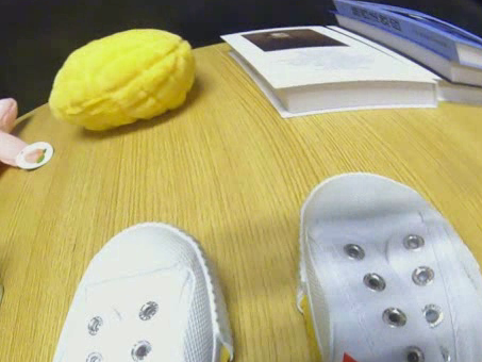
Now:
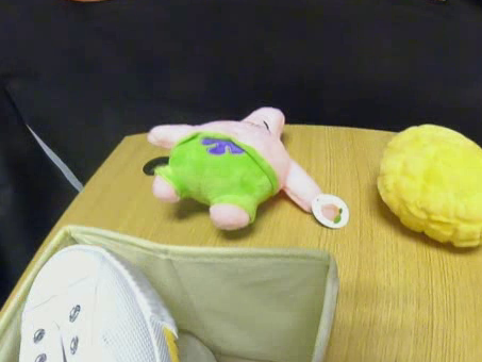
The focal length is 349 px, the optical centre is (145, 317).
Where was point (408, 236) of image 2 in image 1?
[105, 138]
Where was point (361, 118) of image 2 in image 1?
hidden
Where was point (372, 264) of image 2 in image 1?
[65, 177]
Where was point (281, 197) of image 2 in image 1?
[1, 165]
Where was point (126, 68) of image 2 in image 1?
out of view
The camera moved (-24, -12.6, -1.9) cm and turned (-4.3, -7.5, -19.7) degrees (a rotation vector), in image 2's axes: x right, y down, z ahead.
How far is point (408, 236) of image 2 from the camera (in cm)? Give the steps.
Match in image 1: (105, 138)
Lens distortion: too large to triangulate
Depth ≈ 33.1 cm
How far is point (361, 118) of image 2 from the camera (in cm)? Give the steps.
Match in image 1: hidden, so can't triangulate
Depth ≈ 48.6 cm
